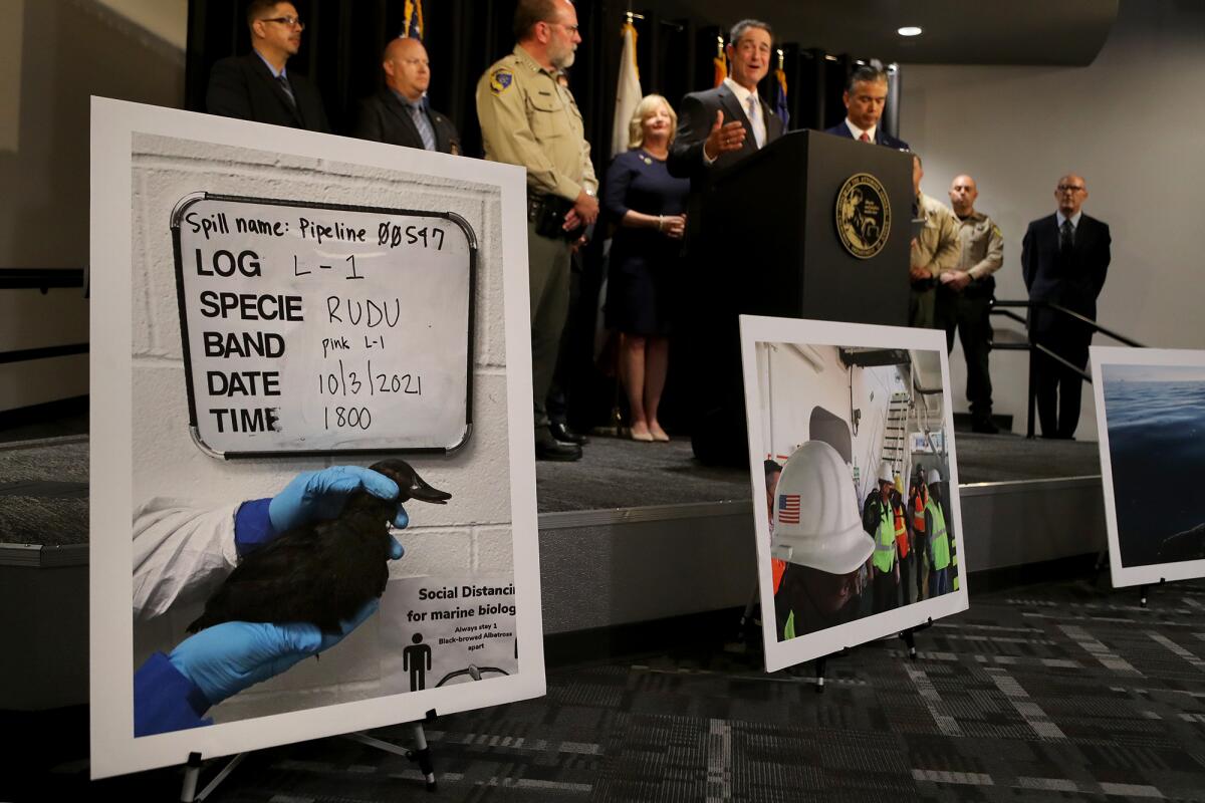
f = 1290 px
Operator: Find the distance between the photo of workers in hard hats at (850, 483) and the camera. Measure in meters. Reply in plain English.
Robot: The camera sees the photo of workers in hard hats at (850, 483) at a depth of 2.279 meters.
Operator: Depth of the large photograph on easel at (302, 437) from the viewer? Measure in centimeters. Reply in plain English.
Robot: Measured from the camera, the large photograph on easel at (302, 437) is 173.3 centimeters away.
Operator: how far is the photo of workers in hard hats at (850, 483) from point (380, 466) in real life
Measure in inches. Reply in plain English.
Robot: From point (380, 466) to the photo of workers in hard hats at (850, 483) it is 35.4 inches.
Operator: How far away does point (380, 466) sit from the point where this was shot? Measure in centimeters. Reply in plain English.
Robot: The range from the camera to point (380, 466) is 177.7 centimeters.
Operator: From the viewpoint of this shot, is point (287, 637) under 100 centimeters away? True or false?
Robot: False.
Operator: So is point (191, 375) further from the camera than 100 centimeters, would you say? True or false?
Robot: True.
